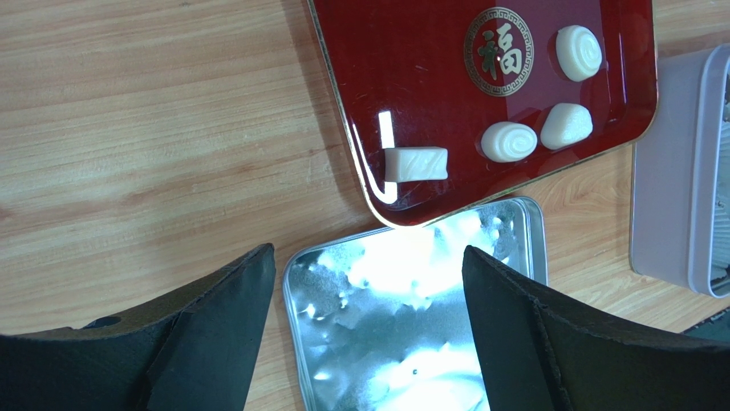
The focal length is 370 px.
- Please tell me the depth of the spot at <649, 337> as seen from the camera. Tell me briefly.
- Seen from the camera, the spot at <649, 337> lies at a depth of 6.2 cm.
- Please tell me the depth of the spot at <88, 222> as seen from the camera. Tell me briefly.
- Seen from the camera, the spot at <88, 222> lies at a depth of 17.9 cm.
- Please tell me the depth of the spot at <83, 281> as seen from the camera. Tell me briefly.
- Seen from the camera, the spot at <83, 281> lies at a depth of 18.2 cm.
